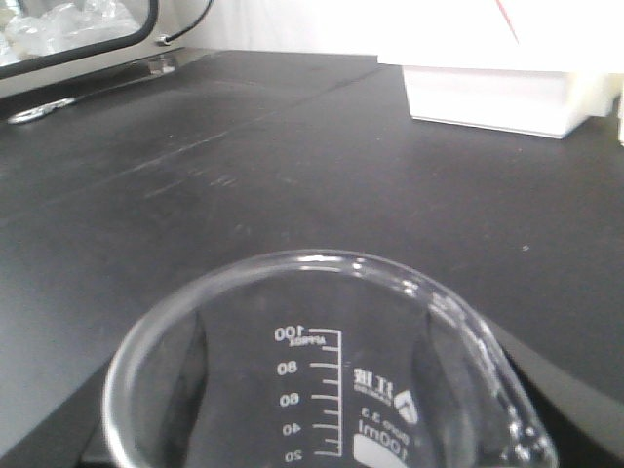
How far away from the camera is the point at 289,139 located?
1.470 ft

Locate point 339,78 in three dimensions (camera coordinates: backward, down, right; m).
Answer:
(-0.618, -0.179, 0.034)

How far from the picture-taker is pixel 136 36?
75.1 centimetres

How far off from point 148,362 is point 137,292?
191 millimetres

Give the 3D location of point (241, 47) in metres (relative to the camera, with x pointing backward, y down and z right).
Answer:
(-0.921, -0.325, -0.136)

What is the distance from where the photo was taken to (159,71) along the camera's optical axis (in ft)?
2.661

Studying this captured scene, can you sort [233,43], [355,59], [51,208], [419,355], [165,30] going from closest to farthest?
[419,355]
[51,208]
[355,59]
[165,30]
[233,43]

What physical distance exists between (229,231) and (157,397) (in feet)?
0.748

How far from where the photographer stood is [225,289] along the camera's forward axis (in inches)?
4.28

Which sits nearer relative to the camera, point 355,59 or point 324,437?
point 324,437

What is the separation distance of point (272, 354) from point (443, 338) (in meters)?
0.044

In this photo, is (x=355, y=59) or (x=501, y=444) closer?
(x=501, y=444)

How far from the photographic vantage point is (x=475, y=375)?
8.8cm

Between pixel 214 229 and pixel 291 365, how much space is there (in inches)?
8.01

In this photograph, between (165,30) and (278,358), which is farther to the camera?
(165,30)

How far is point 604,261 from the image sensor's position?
0.762 feet

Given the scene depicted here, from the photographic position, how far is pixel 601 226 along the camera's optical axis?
0.257m

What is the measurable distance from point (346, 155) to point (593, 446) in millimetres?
340

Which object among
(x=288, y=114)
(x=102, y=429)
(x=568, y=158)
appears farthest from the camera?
(x=288, y=114)

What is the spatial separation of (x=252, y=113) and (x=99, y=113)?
0.789 ft

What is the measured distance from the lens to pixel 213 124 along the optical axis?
527mm

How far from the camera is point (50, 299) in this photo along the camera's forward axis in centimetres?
27.4

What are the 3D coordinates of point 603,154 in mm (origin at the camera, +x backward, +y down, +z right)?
(-324, -42, 193)
